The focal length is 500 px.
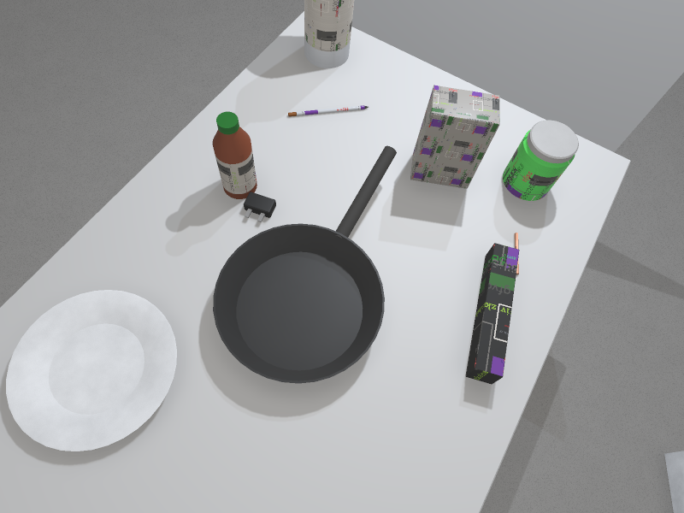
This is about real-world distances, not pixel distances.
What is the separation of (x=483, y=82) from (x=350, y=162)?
544 mm

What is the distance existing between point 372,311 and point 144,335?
322 millimetres

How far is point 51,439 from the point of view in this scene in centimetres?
62.8

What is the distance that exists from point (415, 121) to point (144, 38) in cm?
145.2

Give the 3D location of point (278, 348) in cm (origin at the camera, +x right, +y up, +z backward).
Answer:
(-9.0, -13.0, -71.1)

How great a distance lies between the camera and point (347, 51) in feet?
3.16

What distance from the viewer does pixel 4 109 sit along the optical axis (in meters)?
1.72

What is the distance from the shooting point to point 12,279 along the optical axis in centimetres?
144.5

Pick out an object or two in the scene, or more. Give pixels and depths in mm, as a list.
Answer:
- box (492, 315): 710 mm
- charger (259, 206): 797 mm
- pan (303, 297): 748 mm
- jar (540, 160): 770 mm

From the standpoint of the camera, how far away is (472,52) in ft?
3.84

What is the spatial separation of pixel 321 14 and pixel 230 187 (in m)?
0.35

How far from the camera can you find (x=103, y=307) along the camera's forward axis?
71.3cm

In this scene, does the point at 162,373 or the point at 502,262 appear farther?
the point at 502,262

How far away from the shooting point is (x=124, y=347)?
697mm

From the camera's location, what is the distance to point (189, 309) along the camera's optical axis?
28.82 inches

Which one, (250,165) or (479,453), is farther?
(250,165)

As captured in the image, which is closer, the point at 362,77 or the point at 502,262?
the point at 502,262

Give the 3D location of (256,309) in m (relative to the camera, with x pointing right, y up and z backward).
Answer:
(-0.126, -0.077, -0.735)
